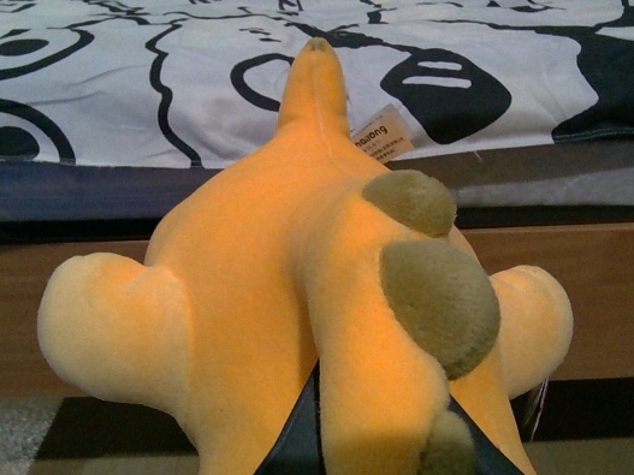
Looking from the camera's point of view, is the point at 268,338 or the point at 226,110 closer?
the point at 268,338

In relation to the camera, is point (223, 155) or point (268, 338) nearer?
point (268, 338)

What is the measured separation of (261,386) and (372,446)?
2.15 inches

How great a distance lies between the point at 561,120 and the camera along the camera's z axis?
0.290m

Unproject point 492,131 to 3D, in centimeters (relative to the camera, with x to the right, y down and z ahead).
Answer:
(10.6, -6.4, 28.6)

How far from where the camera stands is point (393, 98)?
292 millimetres

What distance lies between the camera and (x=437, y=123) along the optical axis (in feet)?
0.919

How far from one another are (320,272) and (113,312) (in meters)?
0.073

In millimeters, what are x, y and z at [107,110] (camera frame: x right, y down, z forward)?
(-128, -78, 292)

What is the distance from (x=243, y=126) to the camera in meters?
0.281

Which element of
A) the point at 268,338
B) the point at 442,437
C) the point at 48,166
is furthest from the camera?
the point at 48,166

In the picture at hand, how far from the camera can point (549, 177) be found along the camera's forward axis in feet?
1.022

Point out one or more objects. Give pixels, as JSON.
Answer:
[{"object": "orange-yellow plush animal", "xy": [298, 300]}]

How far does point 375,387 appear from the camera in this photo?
65mm

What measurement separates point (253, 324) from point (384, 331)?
2.07 inches

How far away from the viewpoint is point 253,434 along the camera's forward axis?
11.1 centimetres

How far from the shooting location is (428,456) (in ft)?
0.206

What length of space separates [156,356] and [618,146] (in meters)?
0.314
